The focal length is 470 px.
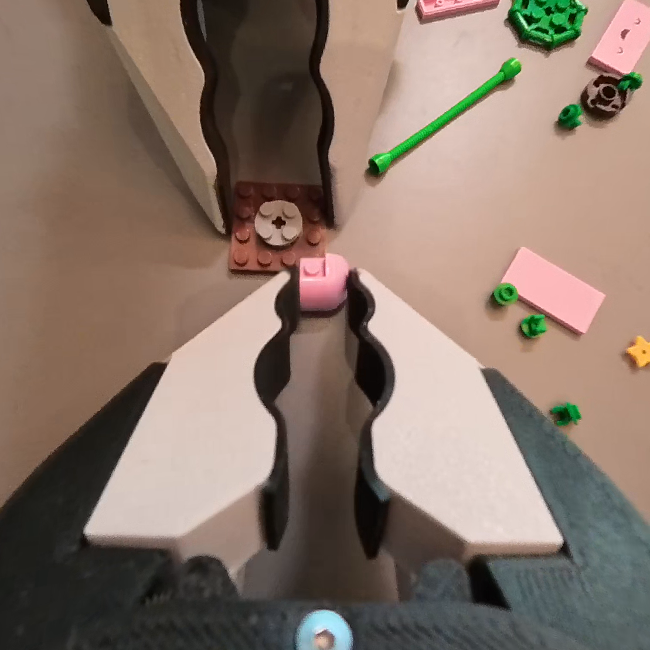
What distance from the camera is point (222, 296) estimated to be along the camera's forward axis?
16.0 cm

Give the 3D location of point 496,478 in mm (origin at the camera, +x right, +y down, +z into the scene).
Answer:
(26, 23, 72)

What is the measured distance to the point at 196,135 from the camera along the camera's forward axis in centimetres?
13.5

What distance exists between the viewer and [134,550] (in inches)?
2.50

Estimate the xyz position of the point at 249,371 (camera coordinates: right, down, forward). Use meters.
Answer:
(-0.015, 0.009, 0.093)

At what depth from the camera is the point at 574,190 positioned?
0.557 ft

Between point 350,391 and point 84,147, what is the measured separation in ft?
0.423

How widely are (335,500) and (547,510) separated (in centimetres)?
9.0

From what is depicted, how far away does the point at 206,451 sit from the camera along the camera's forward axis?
3.01 inches

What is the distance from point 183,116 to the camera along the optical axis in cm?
13.2

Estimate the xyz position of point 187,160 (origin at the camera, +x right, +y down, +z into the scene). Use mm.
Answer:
(-42, -50, 143)

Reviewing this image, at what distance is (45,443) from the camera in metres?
0.150

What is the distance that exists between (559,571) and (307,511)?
97mm

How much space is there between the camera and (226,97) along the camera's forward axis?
6.86 inches

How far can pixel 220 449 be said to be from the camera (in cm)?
7.7
